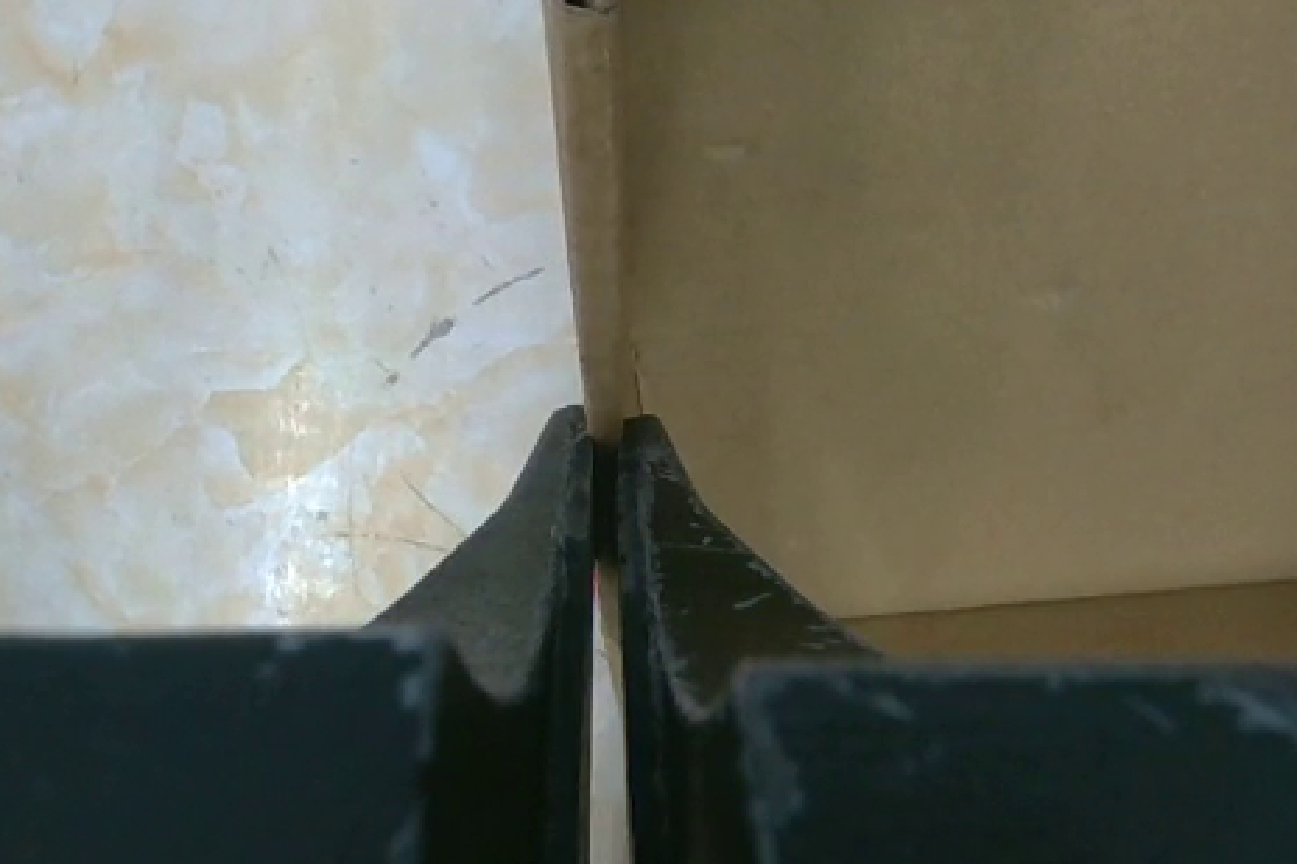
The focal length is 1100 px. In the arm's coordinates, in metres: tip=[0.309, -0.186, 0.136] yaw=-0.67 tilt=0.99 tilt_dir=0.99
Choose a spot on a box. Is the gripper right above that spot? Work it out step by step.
Box: at (1027, 104)
Spot straight below the gripper: (689, 437)
Offset right in the picture ≈ 0.076 m
Offset up in the picture ≈ 0.073 m
Picture right, in the arm's axes = (cos(yaw), sin(yaw)) = (cos(-0.67), sin(-0.67)) = (0.784, -0.621)
Picture up, in the arm's axes = (-sin(yaw), cos(yaw)) = (0.621, 0.784)
Move = offset right · picture right + offset up · picture up = 0.076 · (0.784, -0.621) + 0.073 · (0.621, 0.784) = (0.105, 0.010) m
Target = tip + move = (0.309, -0.186) + (0.105, 0.010) = (0.414, -0.176) m
Distance to move = √(0.105² + 0.010²) = 0.105 m
Lined up (within 0.02 m)? 0.105 ≥ 0.02, so no
